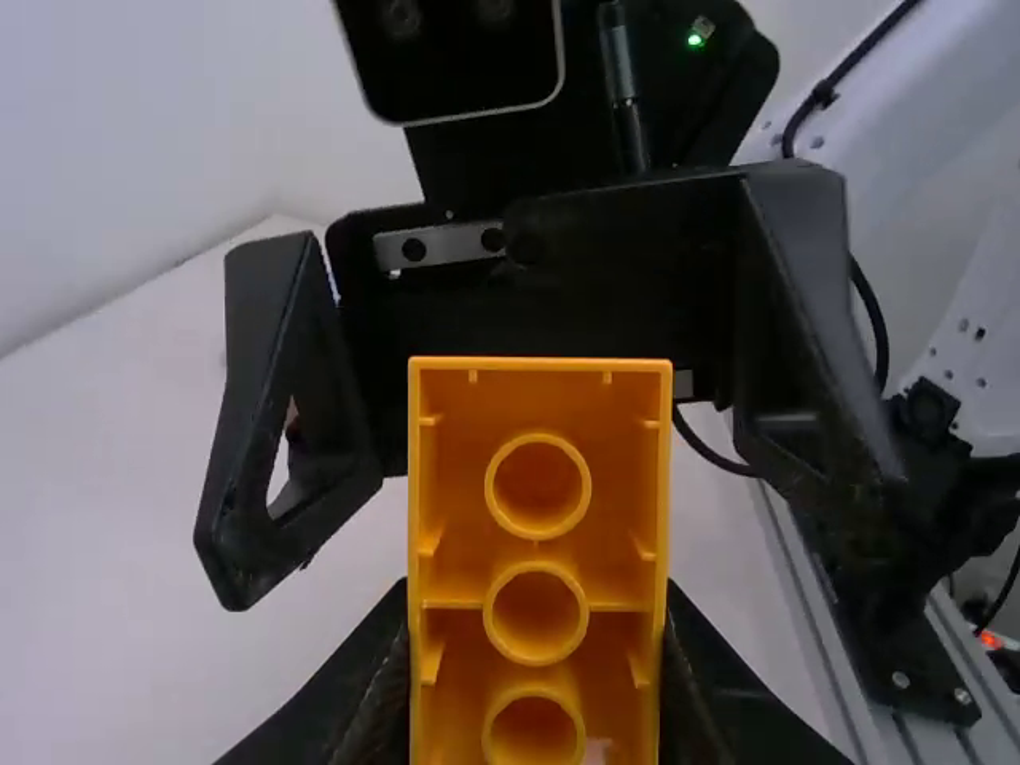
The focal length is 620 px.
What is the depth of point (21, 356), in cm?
51.4
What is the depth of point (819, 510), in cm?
9.8
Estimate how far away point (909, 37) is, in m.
0.245
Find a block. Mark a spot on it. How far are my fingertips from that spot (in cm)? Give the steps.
Where the fingertips would meet: at (526, 614), depth ≈ 9.5 cm
Block: at (537, 480), depth ≈ 7.8 cm
Forward = object depth - fingertip depth = 7.8 - 9.5 = -1.7 cm
Right of the fingertips ≈ 0.1 cm
Down from the fingertips ≈ -2.3 cm
Total distance = sqrt(forward^2 + right^2 + down^2) = sqrt((-1.7)^2 + 0.1^2 + (-2.3)^2) = 2.9 cm
